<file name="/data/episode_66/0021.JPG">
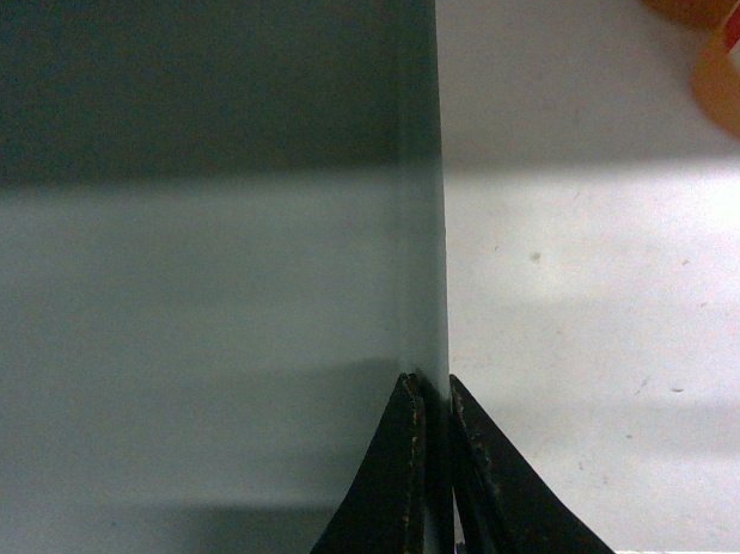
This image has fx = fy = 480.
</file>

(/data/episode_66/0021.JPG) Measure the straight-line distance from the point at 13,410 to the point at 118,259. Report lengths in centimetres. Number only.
4.3

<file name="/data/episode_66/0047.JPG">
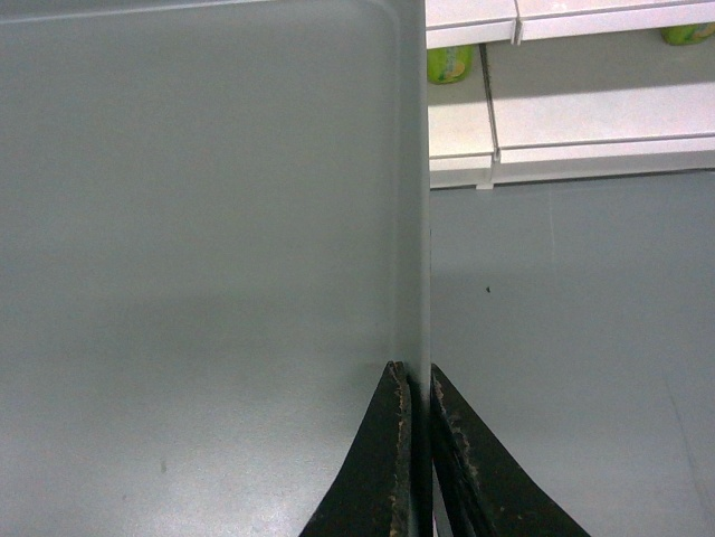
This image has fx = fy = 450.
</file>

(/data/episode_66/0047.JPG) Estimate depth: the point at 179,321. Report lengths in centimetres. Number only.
12.0

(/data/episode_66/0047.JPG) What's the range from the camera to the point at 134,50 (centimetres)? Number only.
16.2

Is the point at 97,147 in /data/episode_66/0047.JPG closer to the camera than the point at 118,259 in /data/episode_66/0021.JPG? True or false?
False.

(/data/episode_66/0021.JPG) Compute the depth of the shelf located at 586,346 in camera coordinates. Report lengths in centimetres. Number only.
16.2

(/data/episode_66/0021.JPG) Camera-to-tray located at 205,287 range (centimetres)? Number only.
11.8

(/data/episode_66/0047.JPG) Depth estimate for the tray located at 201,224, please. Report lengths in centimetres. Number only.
13.2

